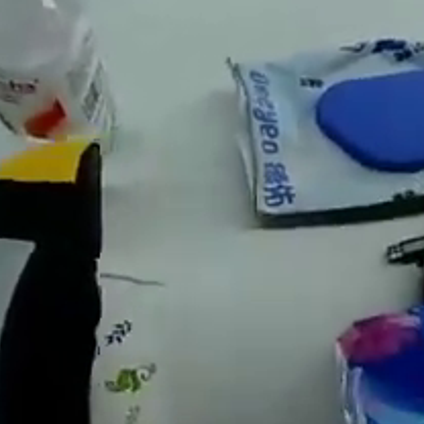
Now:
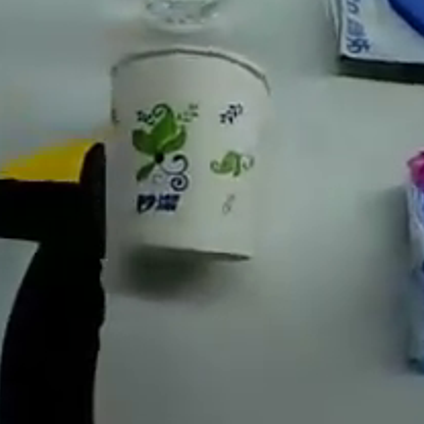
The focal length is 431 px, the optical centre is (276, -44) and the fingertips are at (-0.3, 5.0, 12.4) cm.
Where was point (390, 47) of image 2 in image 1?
[318, 190]
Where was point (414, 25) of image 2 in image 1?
[349, 151]
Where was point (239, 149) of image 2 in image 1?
[133, 365]
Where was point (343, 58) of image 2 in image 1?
[262, 214]
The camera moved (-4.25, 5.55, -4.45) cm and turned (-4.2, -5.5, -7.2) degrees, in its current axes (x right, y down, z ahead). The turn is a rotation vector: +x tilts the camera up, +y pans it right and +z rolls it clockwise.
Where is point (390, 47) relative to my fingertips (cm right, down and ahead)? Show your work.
In image 1: (318, 190)
Lens distortion: too large to triangulate
Estimated depth: about 25.4 cm
Right of the camera: about 7.0 cm
Down from the camera: about 5.6 cm
From the fingertips = (right, down, depth) - fingertips = (7.0, 5.6, 25.4) - (-0.3, 5.0, 12.4) = (7.3, 0.6, 13.0) cm
Between the fingers? no
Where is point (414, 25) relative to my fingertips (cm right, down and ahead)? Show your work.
In image 1: (349, 151)
Lens distortion: too large to triangulate
Estimated depth: about 27.6 cm
Right of the camera: about 9.3 cm
Down from the camera: about 4.7 cm
From the fingertips = (right, down, depth) - fingertips = (9.3, 4.7, 27.6) - (-0.3, 5.0, 12.4) = (9.6, -0.3, 15.2) cm
Between the fingers? no
